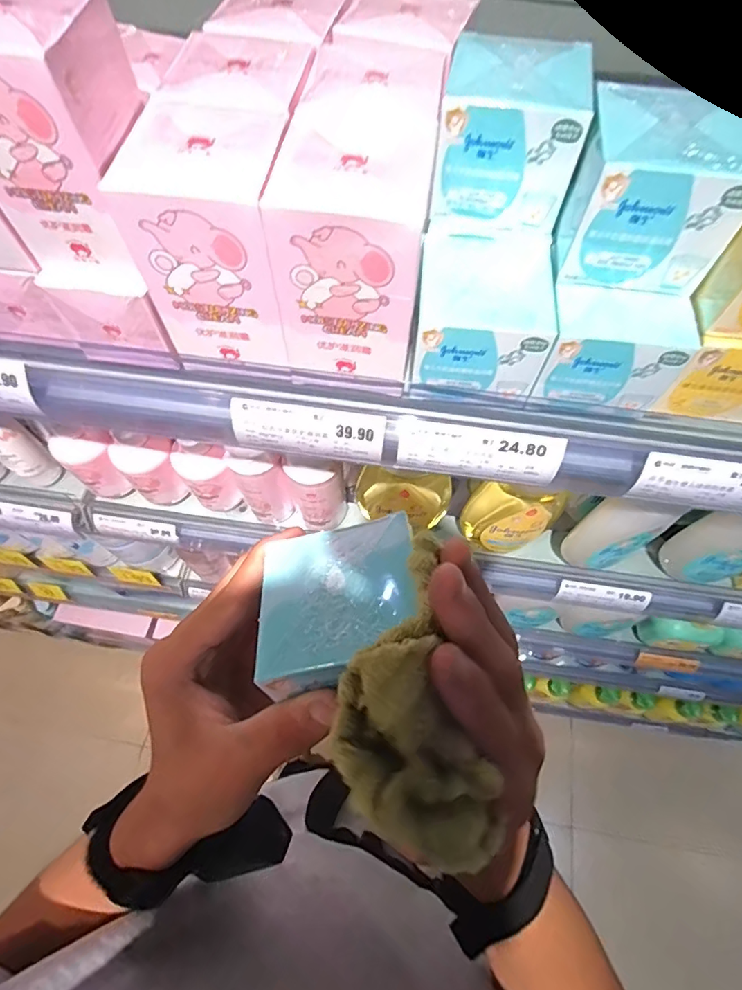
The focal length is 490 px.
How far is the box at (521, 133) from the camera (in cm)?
23.8
